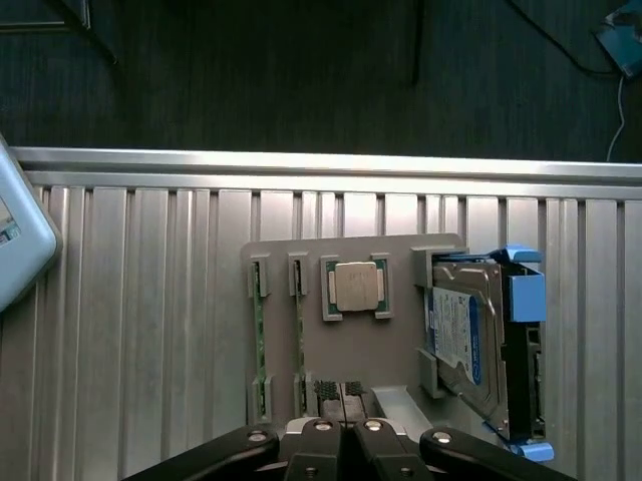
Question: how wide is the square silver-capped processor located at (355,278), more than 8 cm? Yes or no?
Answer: no

